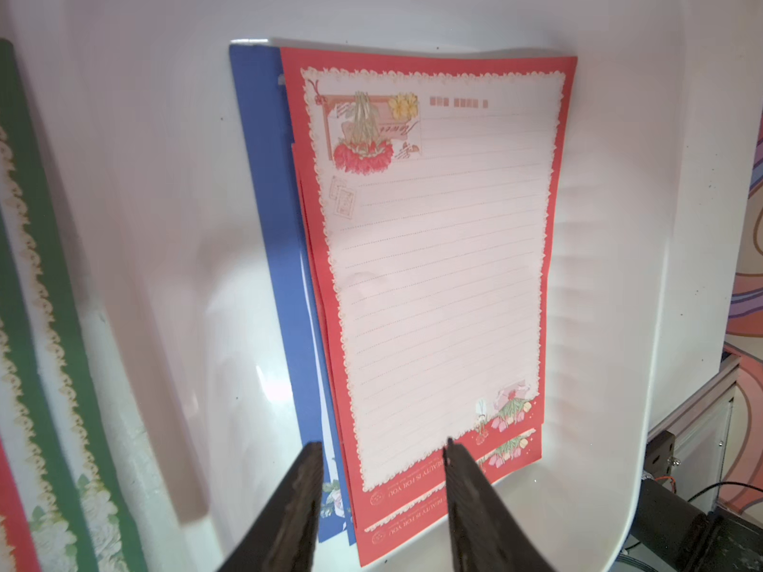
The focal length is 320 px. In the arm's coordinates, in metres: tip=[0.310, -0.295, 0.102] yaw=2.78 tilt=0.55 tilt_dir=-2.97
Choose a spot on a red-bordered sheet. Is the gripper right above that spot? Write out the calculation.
Red-bordered sheet: at (428, 144)
Going straight down, the gripper lands at: (306, 354)
Offset right in the picture ~ 0.071 m
Offset up in the picture ~ 0.103 m
Picture right, in the arm's axes = (cos(yaw), sin(yaw)) = (cos(2.78), sin(2.78)) = (-0.935, 0.354)
Picture up, in the arm's axes = (-sin(yaw), cos(yaw)) = (-0.354, -0.935)
Move = offset right * picture right + offset up * picture up = 0.071 * (-0.935, 0.354) + 0.103 * (-0.354, -0.935) = (-0.103, -0.071) m
New position = tip + move = (0.310, -0.295) + (-0.103, -0.071) = (0.207, -0.366) m
Length of the move = sqrt((-0.103)**2 + (-0.071)**2) = 0.125 m
Lined up (within 0.02 m)? 0.125 >= 0.02, so no
